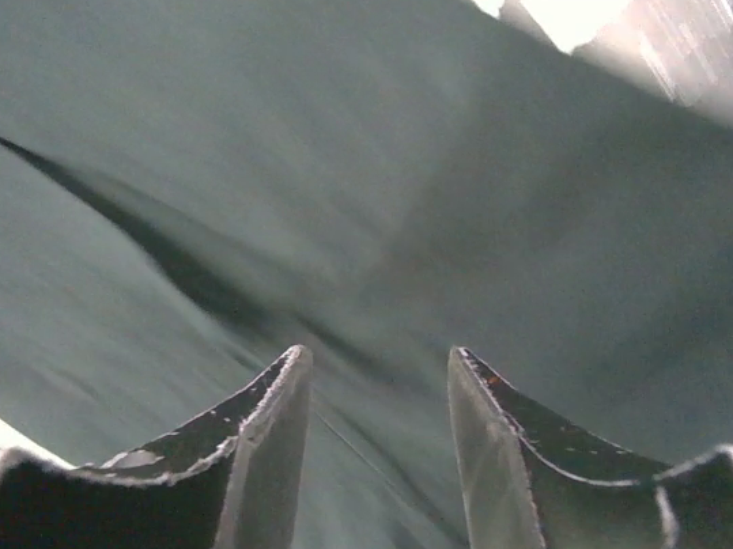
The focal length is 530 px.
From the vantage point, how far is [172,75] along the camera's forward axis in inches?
8.63

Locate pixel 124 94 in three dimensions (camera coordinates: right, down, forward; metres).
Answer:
(-0.100, -0.074, 0.224)

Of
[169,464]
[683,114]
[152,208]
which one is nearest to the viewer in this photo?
[169,464]

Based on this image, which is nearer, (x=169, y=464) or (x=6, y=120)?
(x=169, y=464)

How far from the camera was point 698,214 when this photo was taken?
0.606ft

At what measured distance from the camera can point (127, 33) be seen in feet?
0.72

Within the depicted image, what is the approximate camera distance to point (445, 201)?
0.664ft

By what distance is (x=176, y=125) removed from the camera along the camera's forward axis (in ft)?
0.73

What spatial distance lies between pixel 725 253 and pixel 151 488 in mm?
202

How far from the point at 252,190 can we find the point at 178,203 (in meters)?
0.03

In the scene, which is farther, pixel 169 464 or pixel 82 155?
pixel 82 155

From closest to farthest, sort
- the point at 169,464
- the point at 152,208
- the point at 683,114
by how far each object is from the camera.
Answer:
the point at 169,464
the point at 683,114
the point at 152,208

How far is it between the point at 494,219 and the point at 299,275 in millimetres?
80

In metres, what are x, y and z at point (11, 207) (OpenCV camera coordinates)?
(-0.158, -0.030, 0.241)

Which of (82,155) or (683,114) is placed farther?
(82,155)

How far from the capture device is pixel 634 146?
18.7cm

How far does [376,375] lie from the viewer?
0.22 m

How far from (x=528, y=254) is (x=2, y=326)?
0.780 ft

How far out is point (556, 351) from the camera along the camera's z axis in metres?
0.20

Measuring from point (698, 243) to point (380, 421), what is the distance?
0.14 m

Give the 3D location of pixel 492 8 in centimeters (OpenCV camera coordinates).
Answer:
(4.5, -9.5, 19.1)

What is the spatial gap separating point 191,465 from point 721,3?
21.3 centimetres

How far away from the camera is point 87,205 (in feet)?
0.77
